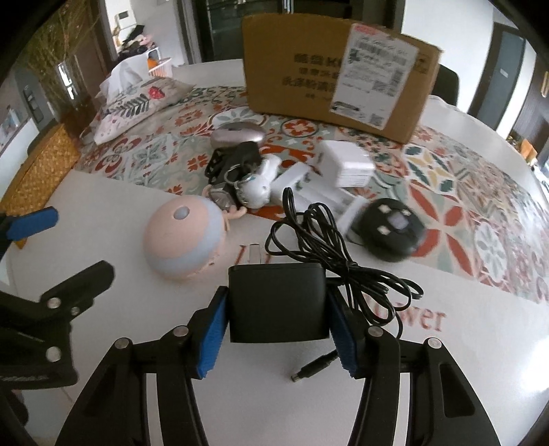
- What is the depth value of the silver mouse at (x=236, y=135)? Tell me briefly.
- Looks like 20.2 centimetres.
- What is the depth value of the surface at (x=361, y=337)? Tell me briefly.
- Looks like 7.0 centimetres.
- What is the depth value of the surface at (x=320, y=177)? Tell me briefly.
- Looks like 19.0 centimetres.
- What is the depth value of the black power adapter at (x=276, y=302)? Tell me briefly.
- Looks like 10.1 centimetres.
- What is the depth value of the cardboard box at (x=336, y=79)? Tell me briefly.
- Looks like 18.9 centimetres.
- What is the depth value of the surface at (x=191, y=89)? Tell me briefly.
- Looks like 32.8 centimetres.
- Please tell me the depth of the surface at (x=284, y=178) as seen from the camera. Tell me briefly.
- Roughly 18.0 centimetres.
